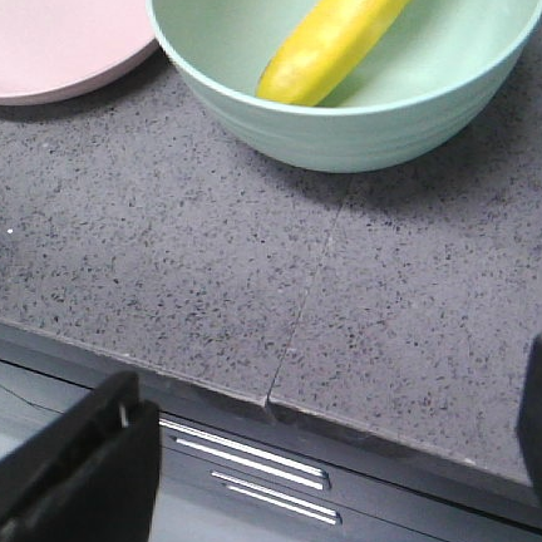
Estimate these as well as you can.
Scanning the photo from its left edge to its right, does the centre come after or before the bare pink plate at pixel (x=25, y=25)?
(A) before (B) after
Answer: B
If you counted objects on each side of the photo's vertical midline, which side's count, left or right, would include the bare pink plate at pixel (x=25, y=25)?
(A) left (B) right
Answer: A
